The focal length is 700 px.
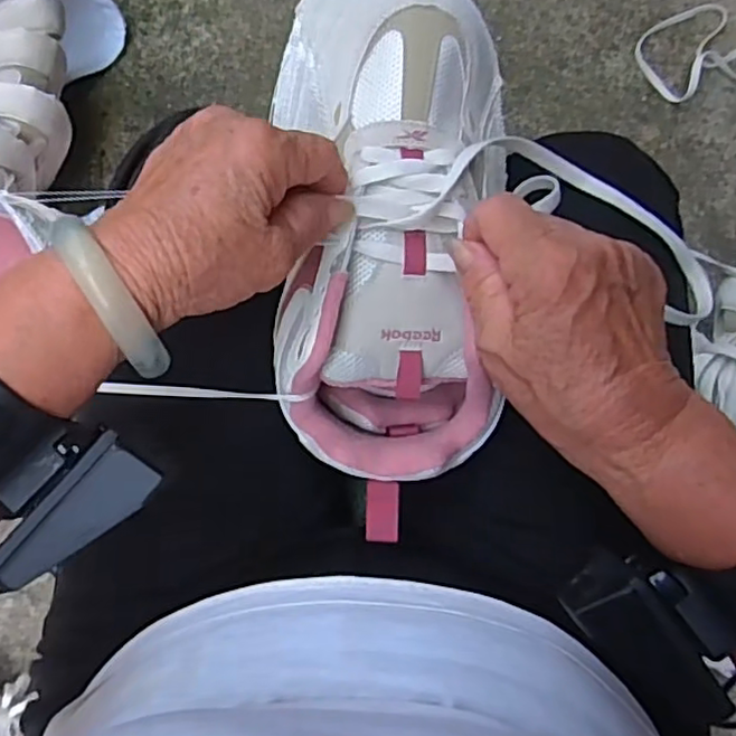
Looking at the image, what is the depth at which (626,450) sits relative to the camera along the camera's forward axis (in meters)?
0.257

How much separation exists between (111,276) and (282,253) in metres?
0.064

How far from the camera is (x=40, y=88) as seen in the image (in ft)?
2.240

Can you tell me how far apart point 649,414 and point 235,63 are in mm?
732

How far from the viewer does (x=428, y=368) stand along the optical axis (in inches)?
13.36

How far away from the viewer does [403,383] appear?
333 mm

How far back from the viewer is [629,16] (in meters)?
0.805

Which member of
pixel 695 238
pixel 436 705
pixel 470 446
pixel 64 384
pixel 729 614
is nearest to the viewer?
pixel 64 384

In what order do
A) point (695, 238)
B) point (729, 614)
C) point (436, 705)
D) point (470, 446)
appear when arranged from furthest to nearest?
point (695, 238) → point (470, 446) → point (436, 705) → point (729, 614)

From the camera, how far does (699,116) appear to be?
803 mm

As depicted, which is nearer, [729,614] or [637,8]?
[729,614]

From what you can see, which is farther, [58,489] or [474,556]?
[474,556]

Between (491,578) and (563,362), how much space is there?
148mm

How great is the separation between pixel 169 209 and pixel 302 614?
0.186 meters

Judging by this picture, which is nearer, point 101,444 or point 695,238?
point 101,444

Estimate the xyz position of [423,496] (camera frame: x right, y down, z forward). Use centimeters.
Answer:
(3.0, 7.2, 40.4)

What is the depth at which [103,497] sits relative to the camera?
0.249m

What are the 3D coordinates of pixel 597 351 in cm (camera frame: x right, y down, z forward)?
(8.2, -0.7, 25.5)

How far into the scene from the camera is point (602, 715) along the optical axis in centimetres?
31.8

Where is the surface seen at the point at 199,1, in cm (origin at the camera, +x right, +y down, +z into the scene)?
(-20.6, -44.7, 81.9)

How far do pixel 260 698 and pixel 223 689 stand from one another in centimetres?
1.7

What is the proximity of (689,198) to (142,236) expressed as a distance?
73.6 centimetres

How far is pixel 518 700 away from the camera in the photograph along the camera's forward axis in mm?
304
